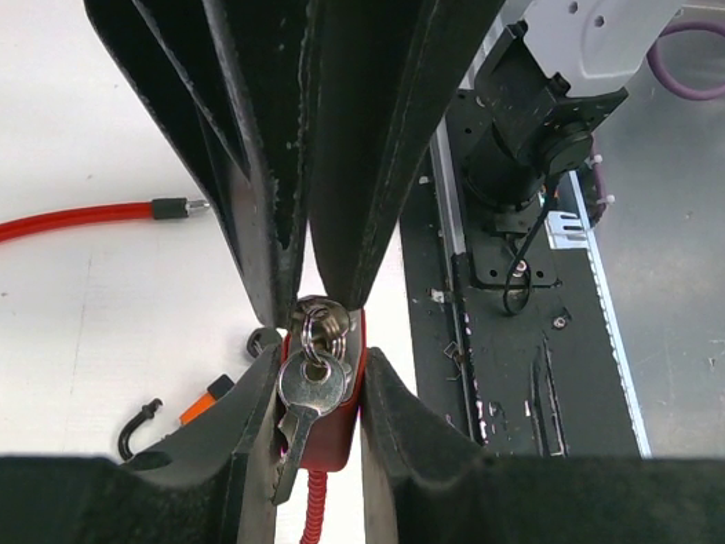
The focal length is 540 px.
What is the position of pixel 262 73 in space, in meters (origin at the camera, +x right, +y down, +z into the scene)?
(-0.014, -0.027, 0.074)

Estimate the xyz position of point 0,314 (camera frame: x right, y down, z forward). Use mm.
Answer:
(-252, 30, 357)

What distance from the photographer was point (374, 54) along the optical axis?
3.40 inches

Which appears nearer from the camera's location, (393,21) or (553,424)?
(393,21)

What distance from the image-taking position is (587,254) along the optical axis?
466 mm

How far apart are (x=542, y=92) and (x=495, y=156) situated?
8.6cm

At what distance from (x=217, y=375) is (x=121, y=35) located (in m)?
0.295

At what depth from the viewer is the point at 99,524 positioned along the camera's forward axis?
0.116 feet

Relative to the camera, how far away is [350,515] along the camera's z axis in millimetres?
346

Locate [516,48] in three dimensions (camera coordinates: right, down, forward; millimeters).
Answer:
(97, -142, 349)

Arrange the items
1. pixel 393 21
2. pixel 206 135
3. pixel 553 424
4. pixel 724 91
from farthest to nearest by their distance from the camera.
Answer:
pixel 724 91
pixel 553 424
pixel 206 135
pixel 393 21

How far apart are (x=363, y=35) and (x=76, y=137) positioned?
0.419 metres

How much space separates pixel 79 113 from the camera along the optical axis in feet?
1.433

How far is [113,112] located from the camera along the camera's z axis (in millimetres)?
443

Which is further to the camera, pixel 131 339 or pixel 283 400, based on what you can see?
pixel 131 339

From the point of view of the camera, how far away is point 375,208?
0.101m

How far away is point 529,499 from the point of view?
0.033m

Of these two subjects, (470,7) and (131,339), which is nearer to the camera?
(470,7)

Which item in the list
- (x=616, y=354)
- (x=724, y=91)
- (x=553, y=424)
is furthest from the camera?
(x=724, y=91)

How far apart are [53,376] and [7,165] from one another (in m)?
0.179

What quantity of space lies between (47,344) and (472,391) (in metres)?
0.305

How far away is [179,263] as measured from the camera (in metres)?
0.397

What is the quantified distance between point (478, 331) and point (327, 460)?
0.307m
